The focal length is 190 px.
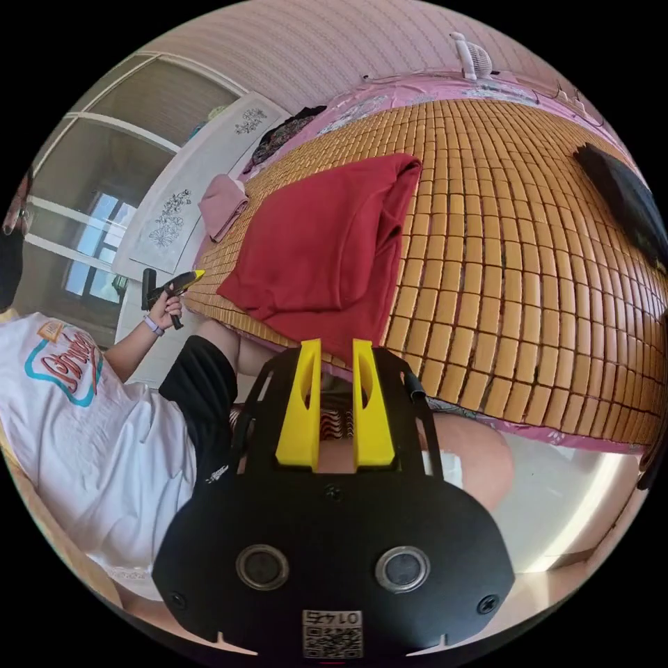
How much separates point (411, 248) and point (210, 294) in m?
0.668

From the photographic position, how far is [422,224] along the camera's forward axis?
22.1cm

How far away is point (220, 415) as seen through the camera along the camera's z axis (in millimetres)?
365

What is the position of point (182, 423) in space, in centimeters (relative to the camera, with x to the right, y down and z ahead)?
(-26.8, 14.4, 26.2)

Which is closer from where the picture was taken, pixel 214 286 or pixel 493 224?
pixel 493 224

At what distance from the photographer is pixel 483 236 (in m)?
0.174

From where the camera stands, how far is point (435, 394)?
182 millimetres

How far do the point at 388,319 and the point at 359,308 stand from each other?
0.041 m

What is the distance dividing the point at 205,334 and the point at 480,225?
0.664 m

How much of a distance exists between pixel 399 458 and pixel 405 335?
17.0cm

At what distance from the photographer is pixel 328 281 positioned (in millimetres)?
269

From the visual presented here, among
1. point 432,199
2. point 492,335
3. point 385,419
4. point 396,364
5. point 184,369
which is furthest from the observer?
point 184,369

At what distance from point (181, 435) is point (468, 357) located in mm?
417

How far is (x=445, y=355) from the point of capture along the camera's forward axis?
18.1 centimetres

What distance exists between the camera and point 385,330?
0.225 m

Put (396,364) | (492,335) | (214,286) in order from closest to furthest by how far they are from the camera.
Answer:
(396,364) < (492,335) < (214,286)

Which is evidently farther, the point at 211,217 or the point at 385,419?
the point at 211,217

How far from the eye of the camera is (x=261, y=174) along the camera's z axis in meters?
0.746

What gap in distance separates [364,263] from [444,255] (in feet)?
0.329

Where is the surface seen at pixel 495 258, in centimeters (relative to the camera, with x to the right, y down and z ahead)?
(17.9, -9.2, 16.3)

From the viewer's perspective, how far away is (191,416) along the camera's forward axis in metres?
0.299

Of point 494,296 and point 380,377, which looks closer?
point 380,377

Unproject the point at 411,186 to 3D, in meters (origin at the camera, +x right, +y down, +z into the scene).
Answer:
(0.114, -0.232, 0.226)
